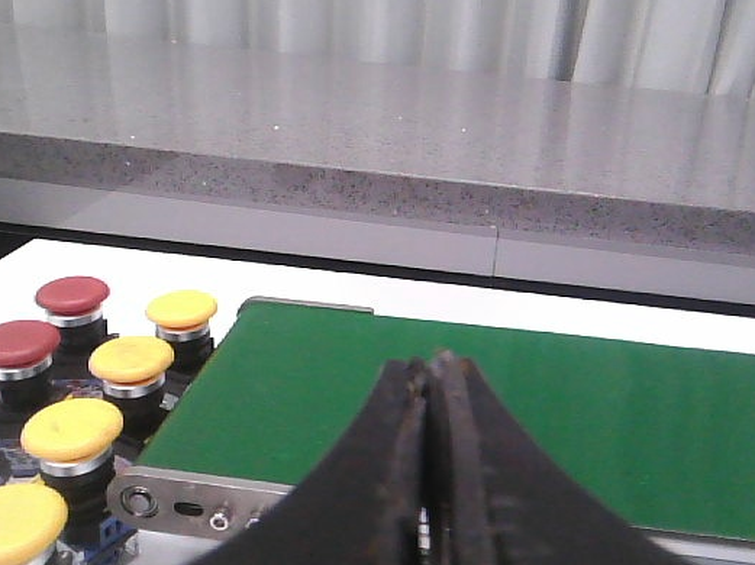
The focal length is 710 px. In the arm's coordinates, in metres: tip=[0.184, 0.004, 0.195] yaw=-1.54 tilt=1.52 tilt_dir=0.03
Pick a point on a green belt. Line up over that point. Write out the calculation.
Green belt: at (571, 422)
Going straight down, the gripper lands: below the image
Gap right in the image ≈ 0.083 m
Gap up in the image ≈ 0.186 m
Image right, in the arm's axes = (cos(yaw), sin(yaw)) = (cos(-1.54), sin(-1.54)) = (0.031, -1.000)
Image up, in the arm's axes = (-sin(yaw), cos(yaw)) = (1.000, 0.031)
Move = gap right × image right + gap up × image up = 0.083 × (0.031, -1.000) + 0.186 × (1.000, 0.031) = (0.189, -0.077) m
Goal = tip + move = (0.184, 0.004) + (0.189, -0.077) = (0.373, -0.073) m
Distance to move = √(0.189² + (-0.077)²) = 0.204 m
Already lined up (within 0.02 m)? 0.204 ≥ 0.02, so no
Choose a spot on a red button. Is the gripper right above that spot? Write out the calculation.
Red button: at (71, 297)
Going straight down, the gripper lands: below the image
Gap right in the image ≈ -0.184 m
Gap up in the image ≈ 0.264 m
Image right, in the arm's axes = (cos(yaw), sin(yaw)) = (cos(-1.54), sin(-1.54)) = (0.031, -1.000)
Image up, in the arm's axes = (-sin(yaw), cos(yaw)) = (1.000, 0.031)
Move = gap right × image right + gap up × image up = -0.184 × (0.031, -1.000) + 0.264 × (1.000, 0.031) = (0.258, 0.192) m
Goal = tip + move = (0.184, 0.004) + (0.258, 0.192) = (0.442, 0.196) m
Distance to move = √(0.258² + 0.192²) = 0.322 m
Lined up (within 0.02 m)? 0.322 ≥ 0.02, so no
